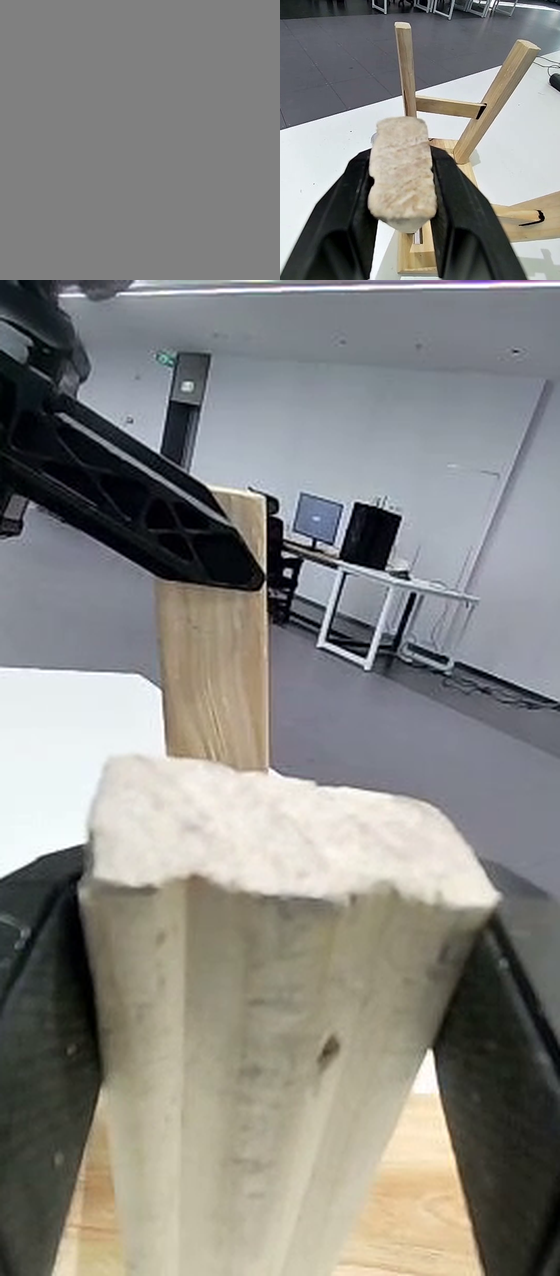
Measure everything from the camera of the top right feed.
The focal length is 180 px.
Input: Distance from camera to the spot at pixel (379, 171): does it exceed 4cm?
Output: Yes.
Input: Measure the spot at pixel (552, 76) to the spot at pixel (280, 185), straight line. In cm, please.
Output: 93.0cm.
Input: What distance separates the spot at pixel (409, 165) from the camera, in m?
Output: 0.066m.
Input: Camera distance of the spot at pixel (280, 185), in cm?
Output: 29.1cm.
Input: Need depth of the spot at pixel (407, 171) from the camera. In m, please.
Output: 0.064m.
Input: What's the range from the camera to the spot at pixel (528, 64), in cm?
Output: 20.9cm.
